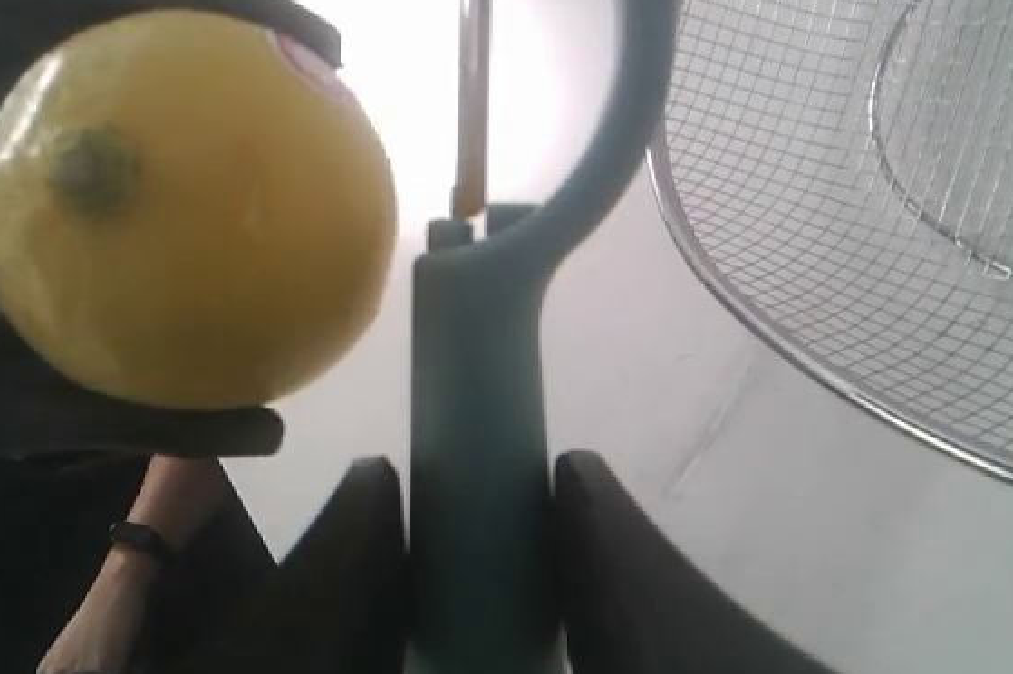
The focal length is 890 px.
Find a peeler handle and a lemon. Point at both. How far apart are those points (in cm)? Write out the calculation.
Peeler handle: at (482, 502), depth ≈ 10.4 cm
Lemon: at (185, 207), depth ≈ 10.5 cm
Offset across the image ≈ 4.9 cm
Depth offset = 10.5 - 10.4 = 0.1 cm
Total distance = √(offset across the image² + depth offset²) = √(4.9² + 0.1²) = 4.9 cm
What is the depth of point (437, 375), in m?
0.11
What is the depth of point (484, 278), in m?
0.11
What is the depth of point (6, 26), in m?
0.14
